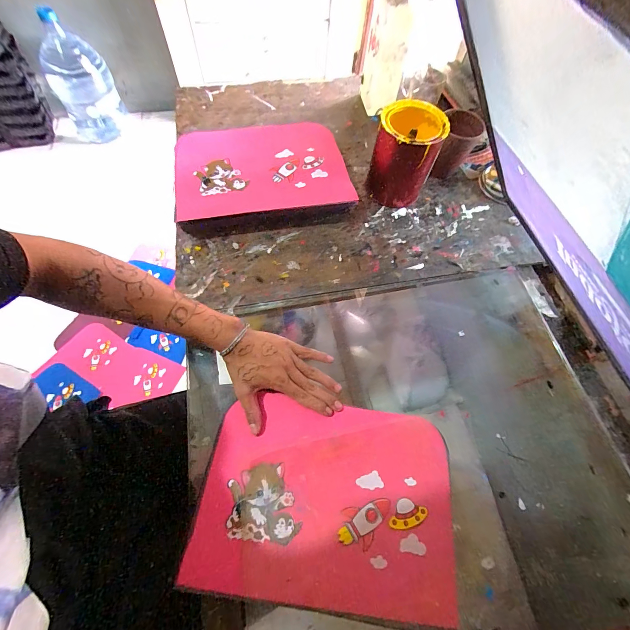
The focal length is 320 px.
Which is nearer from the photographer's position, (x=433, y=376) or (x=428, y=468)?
(x=428, y=468)

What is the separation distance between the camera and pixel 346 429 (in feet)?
1.38

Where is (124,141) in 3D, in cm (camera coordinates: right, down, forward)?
(-79.0, -72.1, 131.1)

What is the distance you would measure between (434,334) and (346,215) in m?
0.67

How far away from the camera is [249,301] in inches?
20.08

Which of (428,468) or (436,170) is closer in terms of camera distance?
(428,468)

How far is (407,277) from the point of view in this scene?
1.774ft

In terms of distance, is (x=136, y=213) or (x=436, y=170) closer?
(x=436, y=170)

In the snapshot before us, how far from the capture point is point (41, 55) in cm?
102.8

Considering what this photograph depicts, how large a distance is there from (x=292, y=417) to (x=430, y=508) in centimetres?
20.1

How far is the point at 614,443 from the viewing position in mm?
443

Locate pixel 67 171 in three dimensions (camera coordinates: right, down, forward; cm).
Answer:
(-105.3, -60.9, 134.0)

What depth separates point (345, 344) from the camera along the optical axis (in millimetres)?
1078

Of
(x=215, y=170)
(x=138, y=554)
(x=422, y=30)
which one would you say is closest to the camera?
(x=138, y=554)

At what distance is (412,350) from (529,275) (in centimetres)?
57.0

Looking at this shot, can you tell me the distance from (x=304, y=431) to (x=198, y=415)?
148mm

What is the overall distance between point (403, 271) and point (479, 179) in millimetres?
282

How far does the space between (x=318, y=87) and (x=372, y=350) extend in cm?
75.9

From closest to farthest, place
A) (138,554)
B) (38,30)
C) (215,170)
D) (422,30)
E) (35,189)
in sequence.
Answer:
(138,554)
(215,170)
(422,30)
(38,30)
(35,189)

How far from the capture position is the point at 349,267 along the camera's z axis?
21.43 inches

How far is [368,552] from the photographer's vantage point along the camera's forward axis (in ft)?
1.20

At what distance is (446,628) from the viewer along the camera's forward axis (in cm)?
33.8

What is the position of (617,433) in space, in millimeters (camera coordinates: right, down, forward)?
(425, 167, 443)
